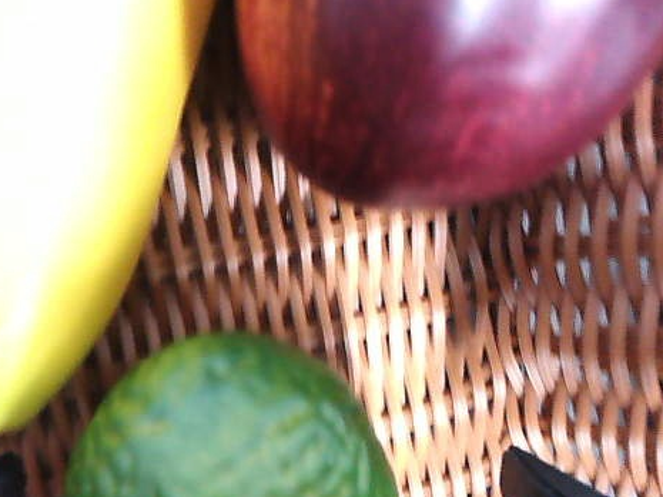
What is the distance that the fingertips are from the wicker basket at pixel <536, 319>?
A. 0.134 m B. 0.068 m
-> B
How far the fingers are from the dark maroon round fruit at pixel <411, 87>?
A. 0.341 m B. 0.073 m C. 0.158 m
-> B
How far do I need to slide sideways to line up with the yellow banana at pixel <40, 90>?
A. 0.032 m to the right B. 0.032 m to the left
-> B
Up or down, and how much, to bring the fingers in line with the yellow banana at pixel <40, 90> in the wrist camera picture?
A. 0.068 m up B. 0.068 m down
-> A
How far does the camera sit from the yellow banana at pixel <40, 90>?
A. 0.133 m B. 0.091 m
-> B
